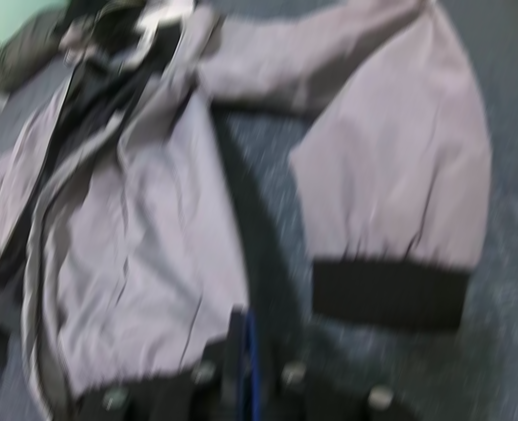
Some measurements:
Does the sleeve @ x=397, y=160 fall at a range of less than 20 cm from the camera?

Yes.

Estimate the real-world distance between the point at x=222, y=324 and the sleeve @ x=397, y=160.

I'd say 13 cm.

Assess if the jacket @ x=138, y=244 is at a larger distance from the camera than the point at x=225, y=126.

No.

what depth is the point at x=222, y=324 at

Roughly 15 cm from the viewpoint.

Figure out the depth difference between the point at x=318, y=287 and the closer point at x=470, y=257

Approximately 5 cm.

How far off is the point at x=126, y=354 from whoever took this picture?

Maybe 16 cm.

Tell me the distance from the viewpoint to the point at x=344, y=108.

15 cm.

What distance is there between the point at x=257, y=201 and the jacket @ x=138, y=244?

That's roughly 10 cm.

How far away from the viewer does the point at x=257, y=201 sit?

Around 21 cm.

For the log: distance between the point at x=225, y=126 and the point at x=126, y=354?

Looks like 22 cm.

